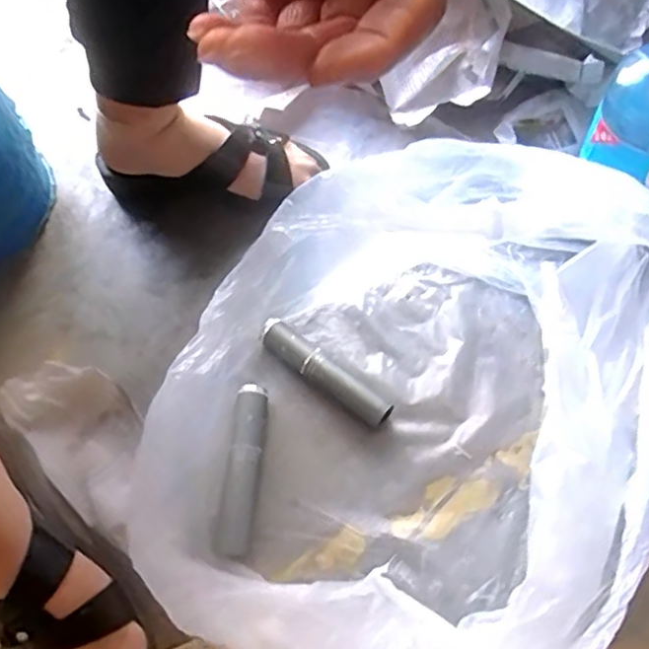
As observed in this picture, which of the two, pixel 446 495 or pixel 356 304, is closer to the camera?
pixel 446 495

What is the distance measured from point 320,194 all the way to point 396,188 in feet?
0.185

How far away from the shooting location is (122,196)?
65.3 cm

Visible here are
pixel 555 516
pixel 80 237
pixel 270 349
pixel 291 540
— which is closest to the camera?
pixel 555 516

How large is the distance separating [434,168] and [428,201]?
0.085ft

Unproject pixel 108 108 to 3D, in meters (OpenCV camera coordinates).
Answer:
(-0.188, -0.189, 0.556)

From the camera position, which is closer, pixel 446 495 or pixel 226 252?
pixel 446 495

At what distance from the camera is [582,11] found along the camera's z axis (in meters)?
0.602

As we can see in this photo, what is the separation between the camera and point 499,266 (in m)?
0.604

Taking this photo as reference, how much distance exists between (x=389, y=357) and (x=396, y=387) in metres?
0.027

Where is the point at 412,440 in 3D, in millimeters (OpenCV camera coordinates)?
(74, 96, 543)

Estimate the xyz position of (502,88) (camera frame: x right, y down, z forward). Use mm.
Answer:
(177, -236, 627)

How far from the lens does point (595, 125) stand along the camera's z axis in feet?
1.707

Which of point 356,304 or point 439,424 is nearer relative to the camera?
point 439,424

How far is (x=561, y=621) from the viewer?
0.327 meters

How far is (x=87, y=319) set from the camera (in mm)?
613

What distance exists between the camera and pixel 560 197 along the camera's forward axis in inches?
17.99

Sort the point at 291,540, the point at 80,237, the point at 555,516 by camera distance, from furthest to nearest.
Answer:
the point at 80,237 > the point at 291,540 > the point at 555,516

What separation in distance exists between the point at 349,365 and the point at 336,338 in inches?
1.15

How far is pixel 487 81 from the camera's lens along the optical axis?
0.612 m

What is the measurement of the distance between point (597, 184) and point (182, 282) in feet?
1.236

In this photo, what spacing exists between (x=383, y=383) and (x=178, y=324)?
0.651 ft

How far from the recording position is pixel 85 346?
597mm
